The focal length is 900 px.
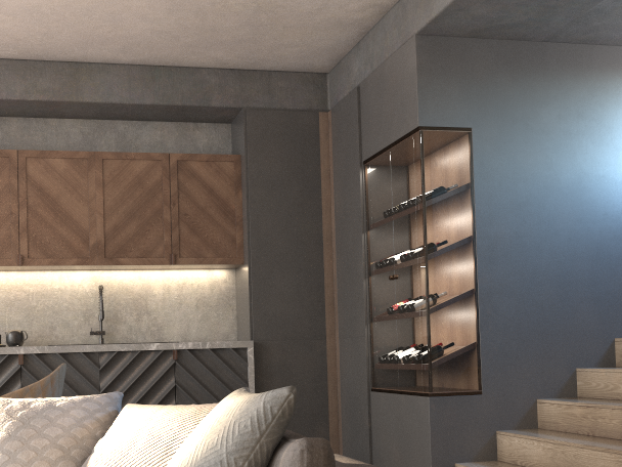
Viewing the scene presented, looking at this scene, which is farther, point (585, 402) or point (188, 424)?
point (585, 402)

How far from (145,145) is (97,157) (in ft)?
1.84

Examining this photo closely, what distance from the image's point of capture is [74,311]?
22.9ft

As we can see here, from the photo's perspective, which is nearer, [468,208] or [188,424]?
[188,424]

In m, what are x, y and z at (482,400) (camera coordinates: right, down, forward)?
(1.04, 1.01, 5.46)

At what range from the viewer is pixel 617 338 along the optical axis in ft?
18.8

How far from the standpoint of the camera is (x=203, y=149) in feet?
24.4

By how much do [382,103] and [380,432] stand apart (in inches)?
87.4

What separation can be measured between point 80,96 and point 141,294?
159 cm

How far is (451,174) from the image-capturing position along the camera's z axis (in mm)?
5601

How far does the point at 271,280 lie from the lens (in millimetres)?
6941

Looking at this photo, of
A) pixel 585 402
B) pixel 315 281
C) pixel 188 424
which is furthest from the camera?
pixel 315 281

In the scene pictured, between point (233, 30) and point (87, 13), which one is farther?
point (233, 30)

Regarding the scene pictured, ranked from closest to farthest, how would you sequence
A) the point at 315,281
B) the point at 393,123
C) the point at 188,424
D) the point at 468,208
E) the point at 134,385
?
the point at 188,424, the point at 468,208, the point at 393,123, the point at 134,385, the point at 315,281

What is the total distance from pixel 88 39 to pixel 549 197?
327 centimetres

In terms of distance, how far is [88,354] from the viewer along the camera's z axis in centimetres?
642

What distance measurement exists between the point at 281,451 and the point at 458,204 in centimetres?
397

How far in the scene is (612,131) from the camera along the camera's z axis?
5.95m

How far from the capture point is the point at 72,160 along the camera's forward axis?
6799mm

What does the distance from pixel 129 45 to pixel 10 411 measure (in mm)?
4008

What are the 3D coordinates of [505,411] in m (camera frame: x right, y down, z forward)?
(1.19, 1.08, 5.49)

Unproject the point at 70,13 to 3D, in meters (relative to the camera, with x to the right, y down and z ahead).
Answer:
(-1.54, -1.40, 5.85)

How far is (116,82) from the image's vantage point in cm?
683
